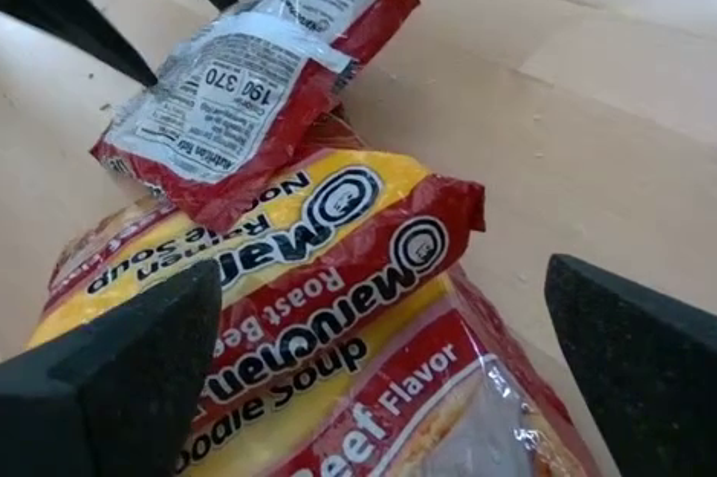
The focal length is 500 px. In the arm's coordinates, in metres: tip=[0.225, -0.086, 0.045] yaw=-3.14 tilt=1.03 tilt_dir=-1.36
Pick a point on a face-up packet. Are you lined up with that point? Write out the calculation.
Face-up packet: pixel (292, 271)
Going straight down, the gripper lands at: (386, 290)
Offset right in the picture ≈ -0.020 m
Offset up in the picture ≈ 0.005 m
Picture right, in the arm's axes = (cos(yaw), sin(yaw)) = (cos(-3.14), sin(-3.14)) = (-1.000, -0.002)
Picture up, in the arm's axes = (-sin(yaw), cos(yaw)) = (0.002, -1.000)
Move = offset right × picture right + offset up × picture up = -0.020 × (-1.000, -0.002) + 0.005 × (0.002, -1.000) = (0.020, -0.005) m
Target = tip + move = (0.225, -0.086) + (0.020, -0.005) = (0.245, -0.091) m
Length of the move = √(0.020² + (-0.005)²) = 0.021 m
Lined up (within 0.02 m)? 0.021 ≥ 0.02, so no
